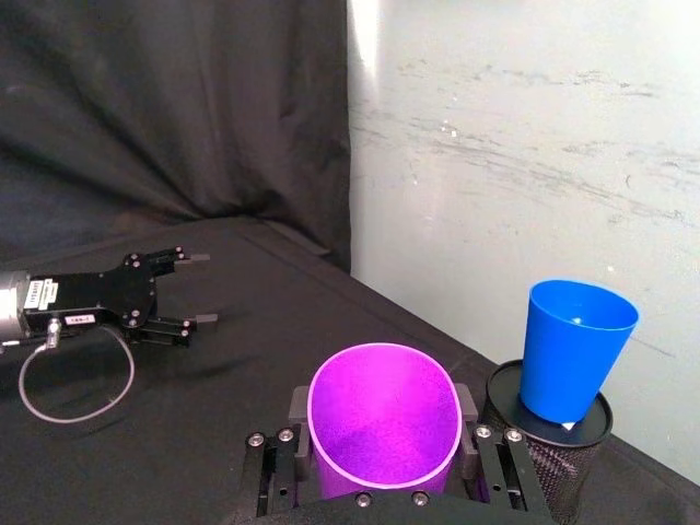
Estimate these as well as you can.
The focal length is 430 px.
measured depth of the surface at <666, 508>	0.335 m
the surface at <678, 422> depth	0.603 m
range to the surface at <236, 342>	0.508 m
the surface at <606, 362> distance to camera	0.256 m
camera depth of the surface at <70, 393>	0.426 m
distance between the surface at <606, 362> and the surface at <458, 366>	0.234 m
